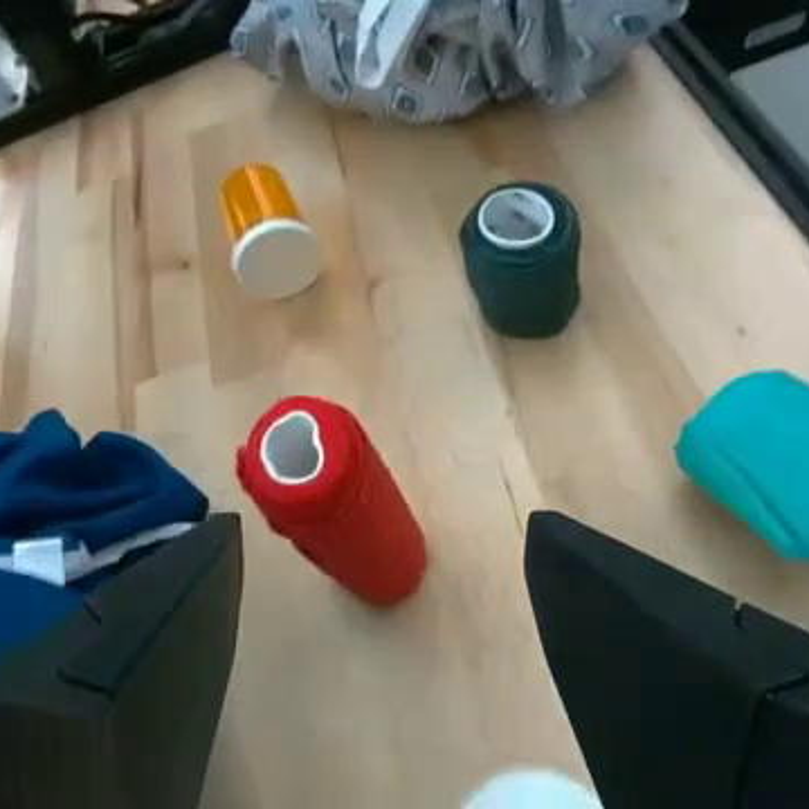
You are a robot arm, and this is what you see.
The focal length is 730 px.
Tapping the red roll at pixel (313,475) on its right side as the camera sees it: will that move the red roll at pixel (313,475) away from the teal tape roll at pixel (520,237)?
yes
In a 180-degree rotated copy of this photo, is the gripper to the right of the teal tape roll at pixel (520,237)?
yes
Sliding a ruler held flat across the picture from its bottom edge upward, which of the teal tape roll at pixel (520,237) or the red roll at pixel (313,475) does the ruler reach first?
the red roll
